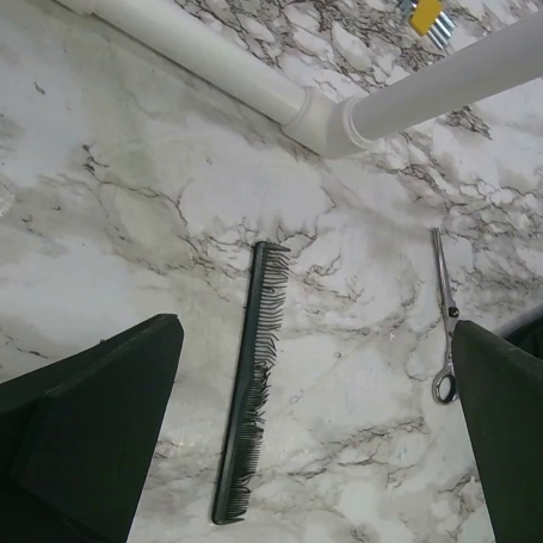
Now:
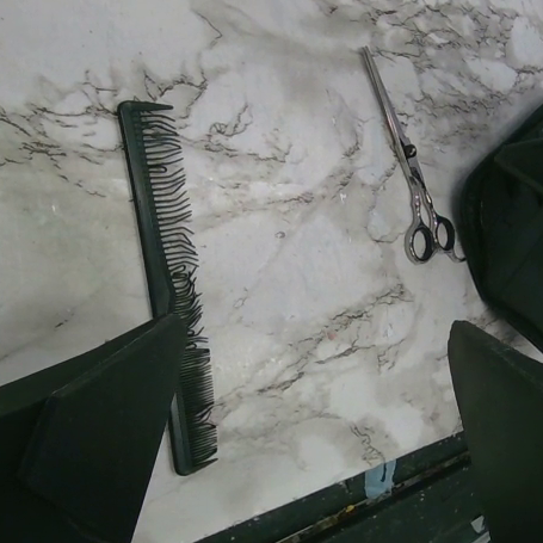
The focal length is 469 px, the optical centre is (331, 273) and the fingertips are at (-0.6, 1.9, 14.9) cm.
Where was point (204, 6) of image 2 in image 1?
[329, 185]
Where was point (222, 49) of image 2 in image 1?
[333, 215]
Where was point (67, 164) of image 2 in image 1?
[213, 274]
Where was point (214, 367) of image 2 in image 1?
[262, 444]
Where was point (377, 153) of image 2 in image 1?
[427, 308]
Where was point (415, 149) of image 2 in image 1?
[458, 311]
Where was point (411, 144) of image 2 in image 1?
[455, 307]
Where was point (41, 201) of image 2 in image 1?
[190, 296]
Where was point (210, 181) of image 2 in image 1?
[300, 305]
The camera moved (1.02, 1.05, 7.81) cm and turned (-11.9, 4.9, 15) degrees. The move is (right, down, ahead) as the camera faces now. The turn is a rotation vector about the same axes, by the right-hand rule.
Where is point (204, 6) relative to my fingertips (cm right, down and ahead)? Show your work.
Match in image 1: (329, 185)
Lens distortion: small
With the camera's turn undone = (329, 185) rotated by (11.9, -4.9, -15) degrees = (250, 88)
Parallax in y = 88 - 6 = 82 px
Pixels from centre = 88 - 273 = -185 px
Depth = (focal length × move down - pixels from centre × move ahead) / parallax = (469 × 1.05 - (-185) × 7.81) / 82 = (492.45 - (-1444.85)) / 82 = 1937.3 / 82 = 23.6 cm
Right of the camera = (x - centre x) × depth / focal length = (204 - 331) × 23.6 / 469 = -6.4 cm
Down from the camera = (y - centre y) × depth / focal length = (6 - 273) × 23.6 / 469 = -13.4 cm
From the fingertips = (right, down, depth) - fingertips = (-6.4, -13.4, 23.6) - (-0.6, 1.9, 14.9) = (-5.8, -15.3, 8.7) cm
Between the fingers? no
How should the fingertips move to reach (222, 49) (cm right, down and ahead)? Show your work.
Match in image 1: (333, 215)
Lens distortion: small
With the camera's turn undone = (333, 215) rotated by (11.9, -4.9, -15) degrees = (263, 120)
Parallax in y = 120 - 49 = 71 px
Pixels from centre = 120 - 273 = -153 px
Depth = (focal length × move down - pixels from centre × move ahead) / parallax = (469 × 1.05 - (-153) × 7.81) / 71 = (492.45 - (-1194.93)) / 71 = 1687.38 / 71 = 23.8 cm
Right of the camera = (x - centre x) × depth / focal length = (222 - 331) × 23.8 / 469 = -5.5 cm
Down from the camera = (y - centre y) × depth / focal length = (49 - 273) × 23.8 / 469 = -11.4 cm
From the fingertips = (right, down, depth) - fingertips = (-5.5, -11.4, 23.8) - (-0.6, 1.9, 14.9) = (-4.9, -13.3, 8.9) cm
Between the fingers? no
